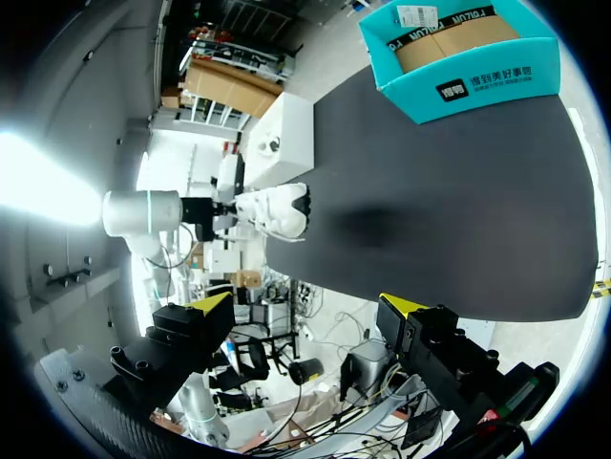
Guess how far the surface at <466, 263> is from the lens.
A. 7.3 inches B. 4.8 inches C. 11.2 inches D. 17.2 inches
Answer: C. 11.2 inches
distance from camera to the shoe located at <279, 210>?
A. 13.7 inches B. 7.1 inches
Answer: A. 13.7 inches
What's the distance from my viewpoint to the surface at <257, 245>?
A. 79.3 inches B. 130.1 inches
Answer: B. 130.1 inches
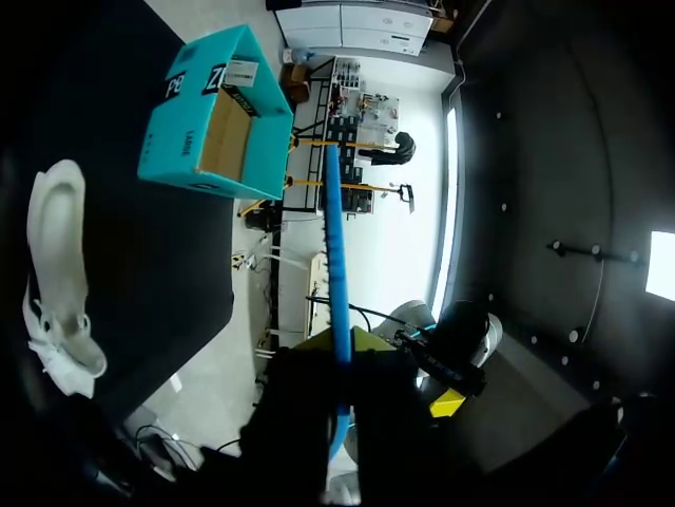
Guess how far the surface at <506, 386> is from the lens.
A. 154.1 inches B. 311.8 inches C. 76.2 inches
Answer: C. 76.2 inches
distance from camera to the surface at <388, 90>?
A. 58.3 inches B. 115.1 inches
Answer: B. 115.1 inches
What's the distance from my viewpoint to the surface at <446, 262>?
A. 248.2 inches B. 52.0 inches C. 113.5 inches
Answer: C. 113.5 inches
